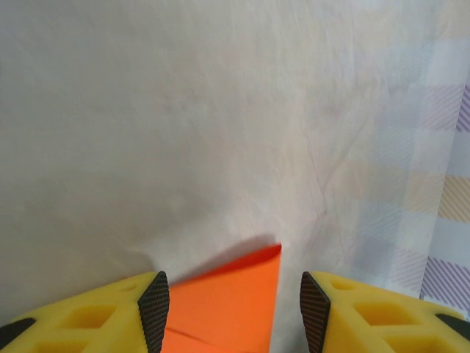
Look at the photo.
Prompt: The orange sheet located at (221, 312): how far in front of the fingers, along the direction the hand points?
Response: 15 mm

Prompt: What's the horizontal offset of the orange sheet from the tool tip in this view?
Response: left by 5 mm

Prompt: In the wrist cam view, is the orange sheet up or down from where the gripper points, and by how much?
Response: down by 31 mm

